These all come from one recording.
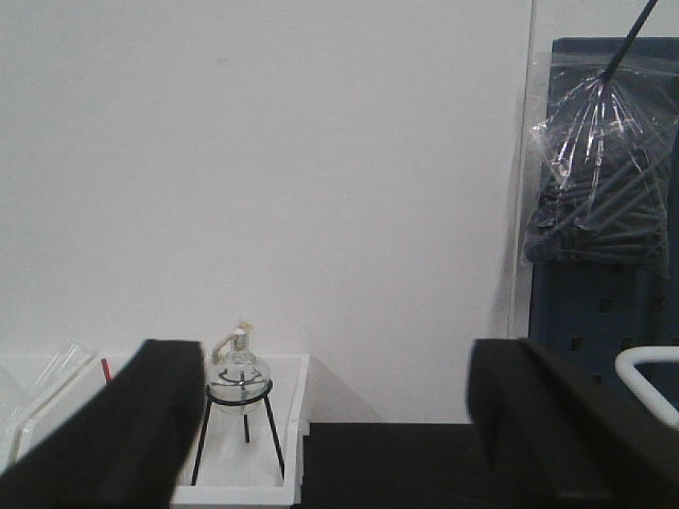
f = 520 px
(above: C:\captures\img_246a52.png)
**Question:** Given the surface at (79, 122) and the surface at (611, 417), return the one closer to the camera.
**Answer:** The surface at (611, 417)

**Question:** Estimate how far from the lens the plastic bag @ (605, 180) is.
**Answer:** 65.2 cm

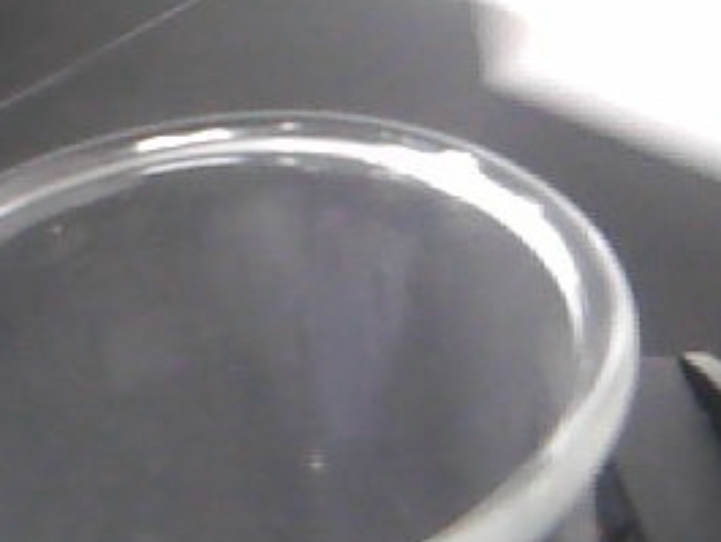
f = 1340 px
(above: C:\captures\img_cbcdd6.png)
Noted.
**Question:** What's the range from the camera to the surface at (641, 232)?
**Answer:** 44.2 cm

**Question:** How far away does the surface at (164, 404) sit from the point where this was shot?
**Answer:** 13.0 cm

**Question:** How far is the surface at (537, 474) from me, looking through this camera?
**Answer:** 8.8 cm

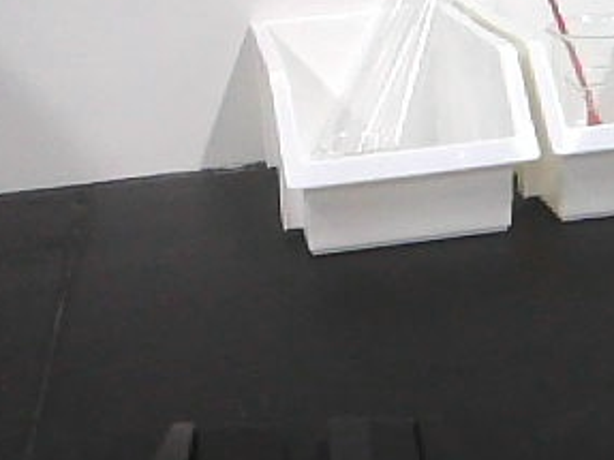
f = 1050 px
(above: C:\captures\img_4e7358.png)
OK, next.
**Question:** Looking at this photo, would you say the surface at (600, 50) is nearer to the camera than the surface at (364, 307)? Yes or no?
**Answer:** No

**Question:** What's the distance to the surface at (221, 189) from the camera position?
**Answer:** 78.3 cm

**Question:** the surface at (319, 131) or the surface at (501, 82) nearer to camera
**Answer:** The surface at (501, 82)

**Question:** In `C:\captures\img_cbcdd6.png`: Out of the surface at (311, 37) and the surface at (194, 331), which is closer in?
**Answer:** The surface at (194, 331)

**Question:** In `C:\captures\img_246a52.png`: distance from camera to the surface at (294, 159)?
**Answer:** 72.0 cm

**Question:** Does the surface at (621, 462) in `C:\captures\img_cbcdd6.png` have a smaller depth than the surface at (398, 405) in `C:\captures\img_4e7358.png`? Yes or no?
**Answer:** Yes

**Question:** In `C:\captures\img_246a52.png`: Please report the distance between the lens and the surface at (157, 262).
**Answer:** 75.0 cm

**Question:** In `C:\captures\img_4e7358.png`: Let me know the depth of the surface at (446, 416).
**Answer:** 47.0 cm

